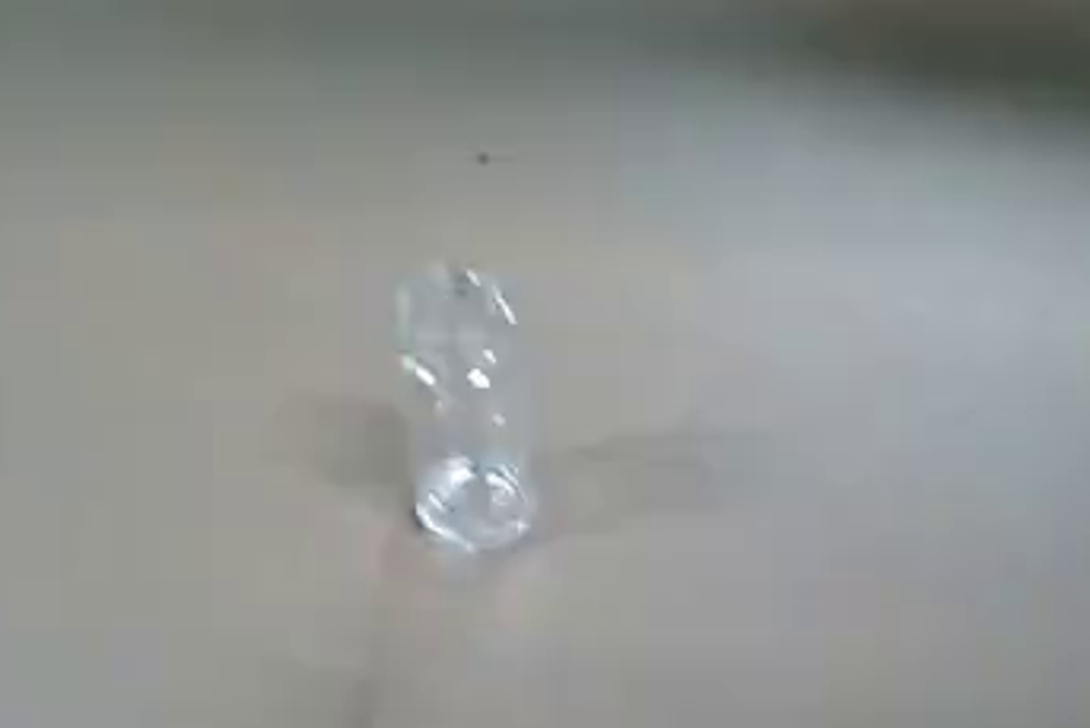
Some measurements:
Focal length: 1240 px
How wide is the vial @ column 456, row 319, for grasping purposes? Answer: approximately 0.031 m
